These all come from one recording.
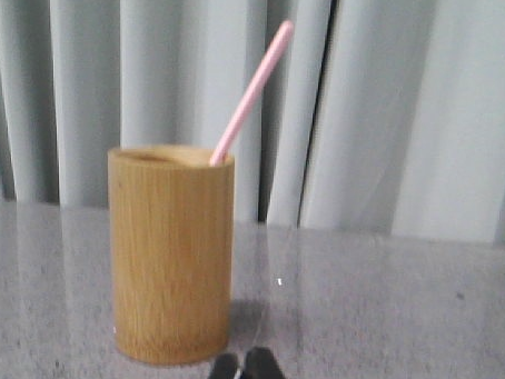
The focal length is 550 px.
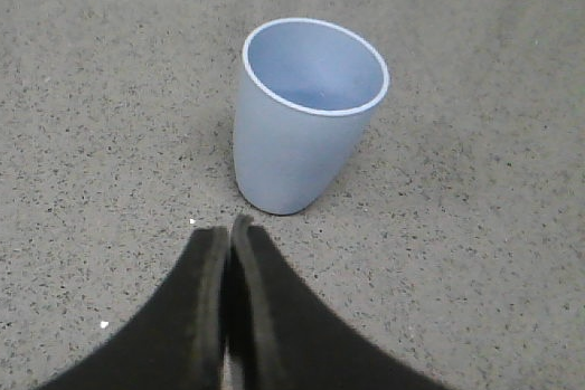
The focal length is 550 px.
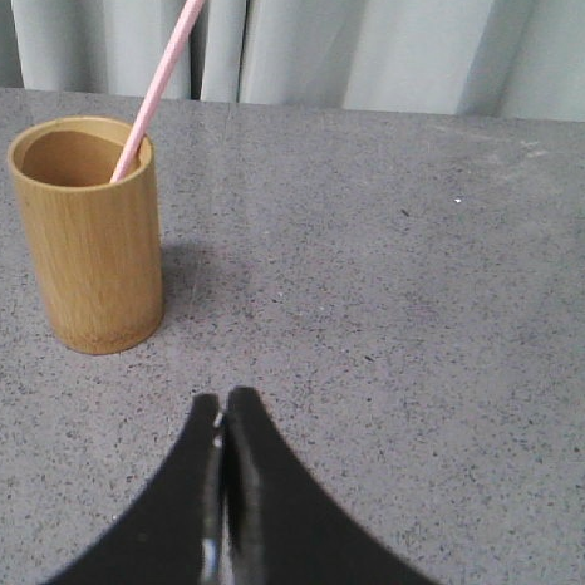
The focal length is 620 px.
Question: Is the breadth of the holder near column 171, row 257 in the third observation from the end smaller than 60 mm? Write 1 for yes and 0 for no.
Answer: 0

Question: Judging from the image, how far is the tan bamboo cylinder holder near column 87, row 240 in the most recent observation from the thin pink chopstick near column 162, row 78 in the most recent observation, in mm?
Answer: 99

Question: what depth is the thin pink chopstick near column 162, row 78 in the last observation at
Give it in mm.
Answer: 342

